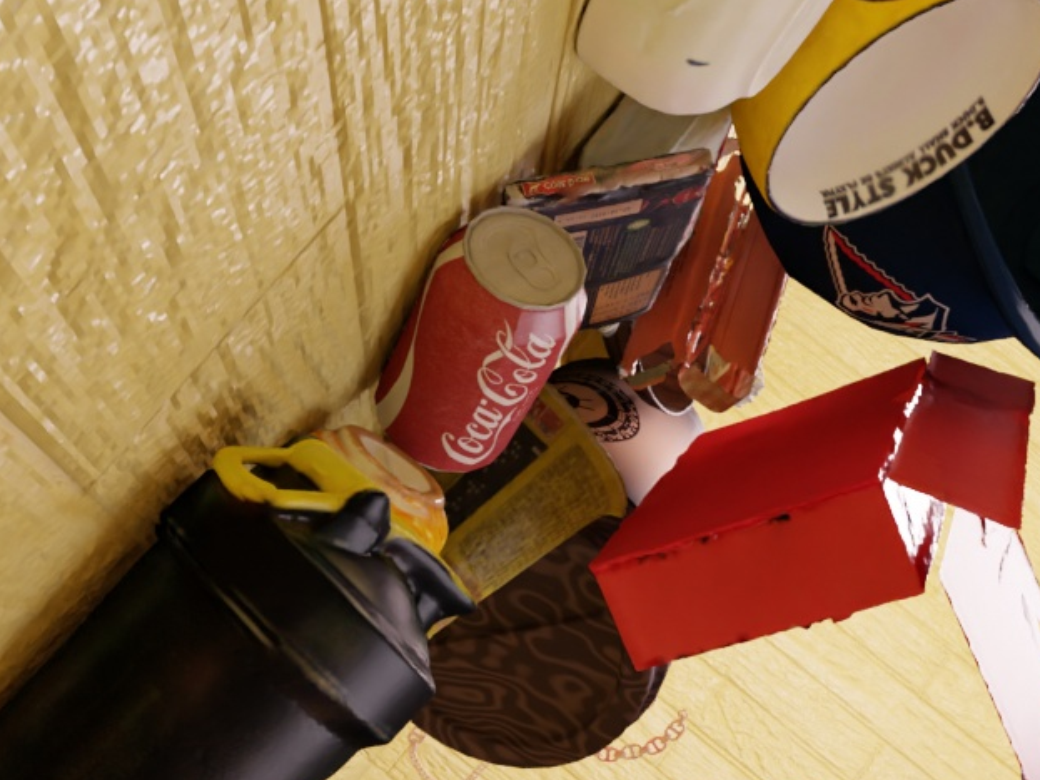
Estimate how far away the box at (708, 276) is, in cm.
82.1
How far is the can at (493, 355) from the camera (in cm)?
53.9
